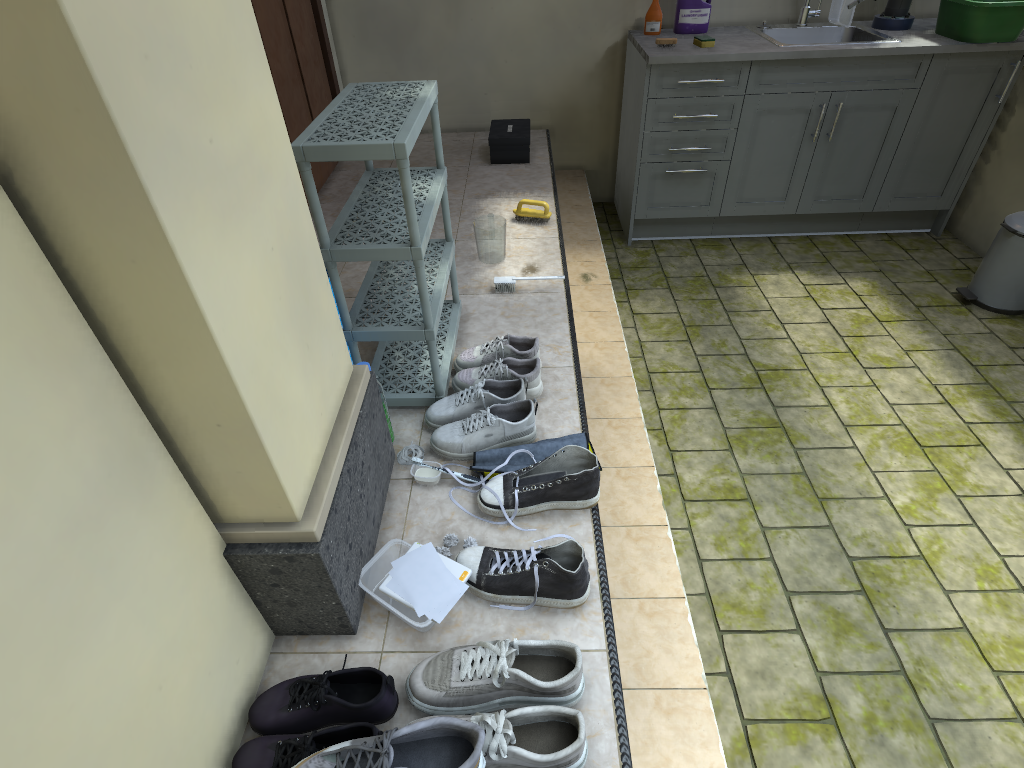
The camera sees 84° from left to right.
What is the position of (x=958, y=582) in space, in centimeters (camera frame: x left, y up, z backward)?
(-121.7, -54.1, -156.0)

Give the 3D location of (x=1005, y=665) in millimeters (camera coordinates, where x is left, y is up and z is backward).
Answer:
(-1200, -684, -1391)

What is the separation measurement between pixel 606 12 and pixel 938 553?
2.770 metres

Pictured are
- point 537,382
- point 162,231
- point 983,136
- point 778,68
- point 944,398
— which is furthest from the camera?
point 983,136

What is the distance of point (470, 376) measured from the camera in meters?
1.511

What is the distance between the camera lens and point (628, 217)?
3042 millimetres

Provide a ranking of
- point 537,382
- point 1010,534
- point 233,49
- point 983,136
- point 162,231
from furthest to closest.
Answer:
point 983,136
point 1010,534
point 537,382
point 233,49
point 162,231

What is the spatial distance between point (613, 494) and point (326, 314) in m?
0.926

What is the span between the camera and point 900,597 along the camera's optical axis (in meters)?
1.532

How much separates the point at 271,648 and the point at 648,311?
2.053 m

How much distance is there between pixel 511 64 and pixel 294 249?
2644mm

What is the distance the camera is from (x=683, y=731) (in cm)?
112.4

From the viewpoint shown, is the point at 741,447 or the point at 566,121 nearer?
the point at 741,447

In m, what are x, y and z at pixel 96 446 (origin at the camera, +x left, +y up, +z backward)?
(0.459, -0.069, -0.632)

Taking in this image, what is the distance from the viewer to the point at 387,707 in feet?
2.995

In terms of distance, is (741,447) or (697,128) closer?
(741,447)

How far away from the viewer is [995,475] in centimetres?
182.9

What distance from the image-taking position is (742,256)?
9.698 ft

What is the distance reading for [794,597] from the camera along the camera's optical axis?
60.70 inches

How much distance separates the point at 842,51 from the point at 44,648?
3.141 m

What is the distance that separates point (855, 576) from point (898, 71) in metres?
2.273

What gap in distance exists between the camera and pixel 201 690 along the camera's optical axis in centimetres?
82.1

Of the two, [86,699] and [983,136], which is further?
[983,136]
